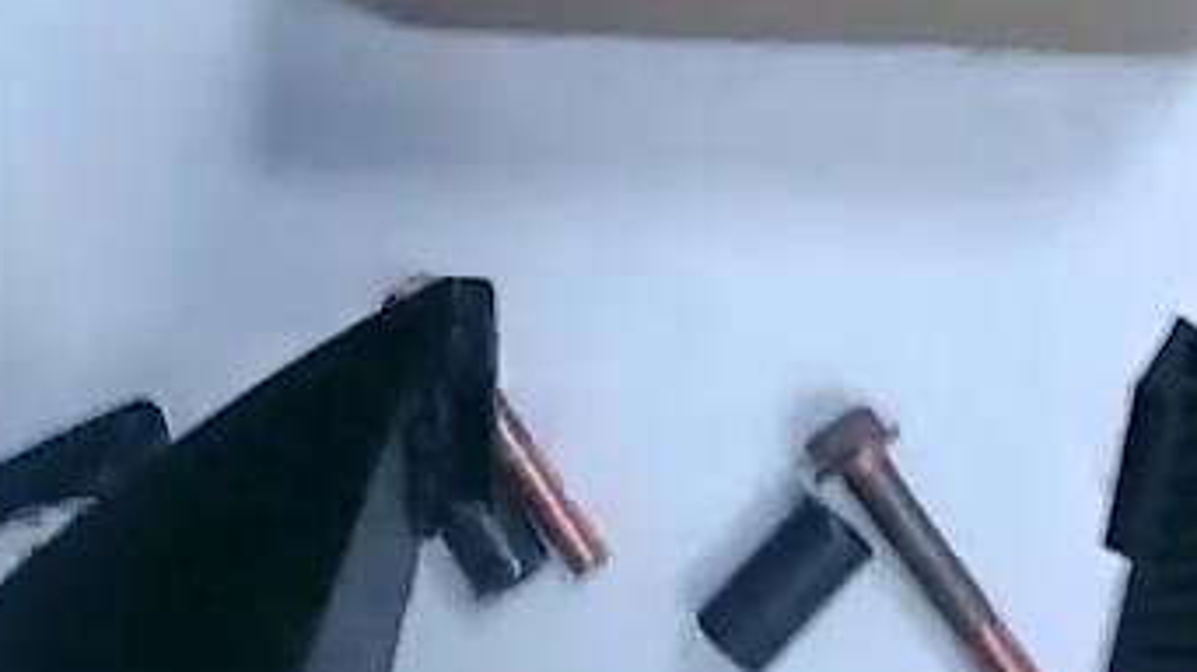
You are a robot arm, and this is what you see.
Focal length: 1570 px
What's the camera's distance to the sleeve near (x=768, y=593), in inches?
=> 12.0 in
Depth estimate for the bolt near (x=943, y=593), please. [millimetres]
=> 296 mm
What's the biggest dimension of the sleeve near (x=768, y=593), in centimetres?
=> 3.6 cm
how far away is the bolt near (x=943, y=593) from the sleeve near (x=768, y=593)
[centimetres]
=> 3.3 cm
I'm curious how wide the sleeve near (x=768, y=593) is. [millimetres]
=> 16 mm
